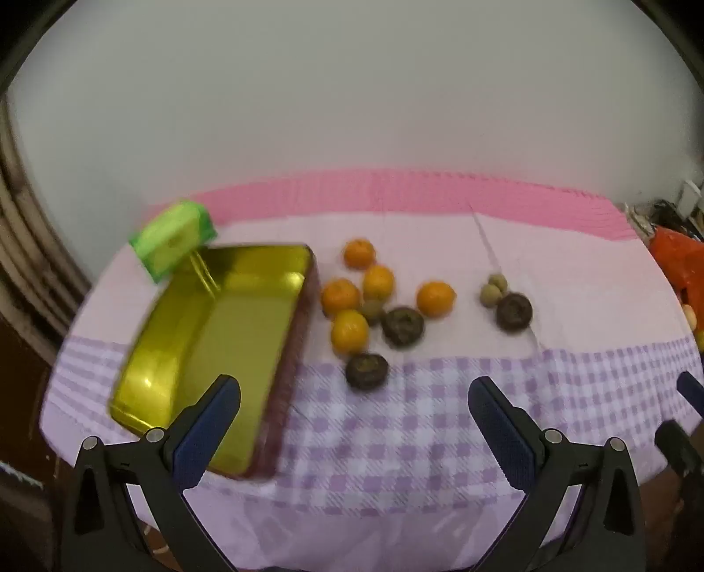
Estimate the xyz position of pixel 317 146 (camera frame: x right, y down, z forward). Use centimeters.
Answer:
(-6.8, -28.4, 45.0)

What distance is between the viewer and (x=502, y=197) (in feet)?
1.327

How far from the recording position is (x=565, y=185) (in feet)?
1.371

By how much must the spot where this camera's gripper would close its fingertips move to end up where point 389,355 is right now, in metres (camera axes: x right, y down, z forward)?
(0.033, 0.019, 0.117)

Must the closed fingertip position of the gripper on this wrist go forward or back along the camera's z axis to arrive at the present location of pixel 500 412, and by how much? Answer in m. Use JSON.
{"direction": "back", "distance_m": 0.055}

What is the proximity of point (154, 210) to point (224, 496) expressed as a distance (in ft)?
2.169

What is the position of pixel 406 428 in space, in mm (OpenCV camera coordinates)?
(43, 106, 200)

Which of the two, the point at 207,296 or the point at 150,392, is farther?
the point at 207,296

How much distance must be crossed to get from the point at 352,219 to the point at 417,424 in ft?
0.994

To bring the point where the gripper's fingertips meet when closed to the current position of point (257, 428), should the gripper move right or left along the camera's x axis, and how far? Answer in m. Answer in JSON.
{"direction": "left", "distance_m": 0.067}

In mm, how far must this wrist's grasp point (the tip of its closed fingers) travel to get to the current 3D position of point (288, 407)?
105

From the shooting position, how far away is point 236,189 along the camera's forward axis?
0.512m

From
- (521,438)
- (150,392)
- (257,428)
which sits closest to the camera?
(521,438)

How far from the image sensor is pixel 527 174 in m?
0.455

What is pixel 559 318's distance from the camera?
0.240m

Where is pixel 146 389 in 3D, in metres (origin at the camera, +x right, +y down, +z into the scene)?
(-0.226, 0.100, 0.220)

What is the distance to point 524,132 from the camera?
15.30 inches

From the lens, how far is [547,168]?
0.434 m

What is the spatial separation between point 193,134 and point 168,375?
1.493ft

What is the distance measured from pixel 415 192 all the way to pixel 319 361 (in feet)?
1.093

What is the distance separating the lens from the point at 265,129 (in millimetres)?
417

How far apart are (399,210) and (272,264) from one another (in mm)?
216

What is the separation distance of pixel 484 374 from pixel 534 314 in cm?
9.7

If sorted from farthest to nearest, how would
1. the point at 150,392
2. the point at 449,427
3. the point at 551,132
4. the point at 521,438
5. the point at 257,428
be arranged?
the point at 551,132 → the point at 150,392 → the point at 449,427 → the point at 257,428 → the point at 521,438

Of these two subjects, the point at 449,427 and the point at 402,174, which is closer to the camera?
the point at 449,427

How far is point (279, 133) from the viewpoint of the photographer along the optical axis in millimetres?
426

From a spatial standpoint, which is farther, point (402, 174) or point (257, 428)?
point (402, 174)
